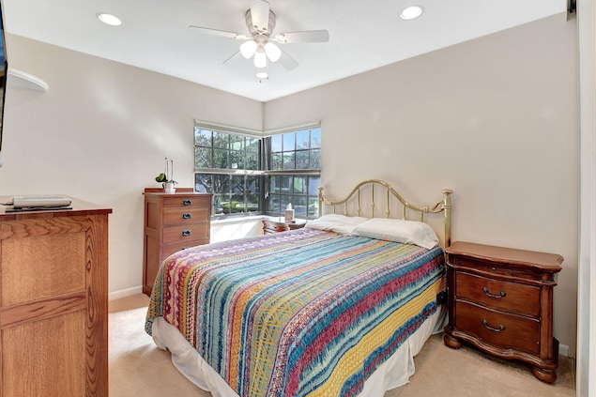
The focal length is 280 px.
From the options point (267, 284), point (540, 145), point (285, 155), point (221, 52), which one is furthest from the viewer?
point (285, 155)

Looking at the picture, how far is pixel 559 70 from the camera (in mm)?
2155

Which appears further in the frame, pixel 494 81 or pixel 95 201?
pixel 95 201

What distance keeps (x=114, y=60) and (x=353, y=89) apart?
2.70 meters

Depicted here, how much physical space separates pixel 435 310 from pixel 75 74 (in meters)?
4.05

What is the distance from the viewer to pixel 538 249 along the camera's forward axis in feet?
7.35

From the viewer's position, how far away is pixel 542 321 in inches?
73.0

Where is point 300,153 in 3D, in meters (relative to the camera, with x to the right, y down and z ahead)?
(0.04, -0.67, 4.21)

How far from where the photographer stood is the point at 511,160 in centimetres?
237

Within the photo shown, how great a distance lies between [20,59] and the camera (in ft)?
8.36

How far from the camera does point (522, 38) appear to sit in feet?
7.60

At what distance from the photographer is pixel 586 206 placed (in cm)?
115

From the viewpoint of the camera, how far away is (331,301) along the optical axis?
1.40 meters

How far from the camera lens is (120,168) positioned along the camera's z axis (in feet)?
10.4

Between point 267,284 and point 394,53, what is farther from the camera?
point 394,53

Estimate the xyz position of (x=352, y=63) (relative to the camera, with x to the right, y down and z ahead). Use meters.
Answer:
(0.59, -1.48, 3.07)

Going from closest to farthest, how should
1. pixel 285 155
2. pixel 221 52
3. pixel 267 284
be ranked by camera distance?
1. pixel 267 284
2. pixel 221 52
3. pixel 285 155

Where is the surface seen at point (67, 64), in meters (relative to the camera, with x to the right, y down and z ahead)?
(-2.29, -1.33, 2.79)

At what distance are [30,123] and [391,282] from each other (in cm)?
343

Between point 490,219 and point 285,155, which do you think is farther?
point 285,155

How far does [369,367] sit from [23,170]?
3.32 m

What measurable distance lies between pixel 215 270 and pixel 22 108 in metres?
2.51

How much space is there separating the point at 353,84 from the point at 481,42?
4.42 feet
